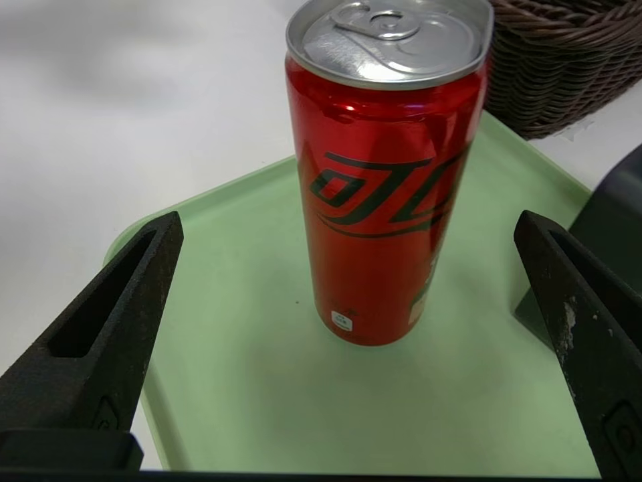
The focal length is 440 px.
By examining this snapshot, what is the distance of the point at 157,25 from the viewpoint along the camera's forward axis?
1.373 ft

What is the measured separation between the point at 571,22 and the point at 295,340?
0.20m

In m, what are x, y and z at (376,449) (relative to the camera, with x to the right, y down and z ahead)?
(0.024, 0.091, 0.188)

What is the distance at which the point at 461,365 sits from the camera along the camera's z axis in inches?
8.24

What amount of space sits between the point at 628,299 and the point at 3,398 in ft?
0.36

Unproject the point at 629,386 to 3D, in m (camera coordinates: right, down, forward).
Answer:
(0.051, 0.024, 0.072)

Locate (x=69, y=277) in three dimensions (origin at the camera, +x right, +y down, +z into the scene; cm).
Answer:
(-14.7, 2.1, 24.7)

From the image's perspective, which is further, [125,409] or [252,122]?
[252,122]

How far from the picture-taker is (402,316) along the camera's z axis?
0.19 metres

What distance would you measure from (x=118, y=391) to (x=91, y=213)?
23.3 cm

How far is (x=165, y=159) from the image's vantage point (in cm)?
30.4

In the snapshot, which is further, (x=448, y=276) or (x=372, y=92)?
(x=448, y=276)

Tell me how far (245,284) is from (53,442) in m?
0.18

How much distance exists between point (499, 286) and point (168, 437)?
0.18 m

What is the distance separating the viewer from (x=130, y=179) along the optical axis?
29.4cm

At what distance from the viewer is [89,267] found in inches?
9.86

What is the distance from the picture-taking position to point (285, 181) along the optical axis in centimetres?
28.6

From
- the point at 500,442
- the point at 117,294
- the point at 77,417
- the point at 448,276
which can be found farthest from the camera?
the point at 448,276

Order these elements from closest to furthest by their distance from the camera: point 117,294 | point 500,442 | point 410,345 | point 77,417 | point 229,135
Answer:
point 77,417 → point 117,294 → point 500,442 → point 410,345 → point 229,135

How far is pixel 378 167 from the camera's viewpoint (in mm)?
118

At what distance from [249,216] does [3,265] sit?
150 millimetres

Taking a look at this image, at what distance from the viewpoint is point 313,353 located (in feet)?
0.70

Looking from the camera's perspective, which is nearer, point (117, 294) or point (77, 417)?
point (77, 417)
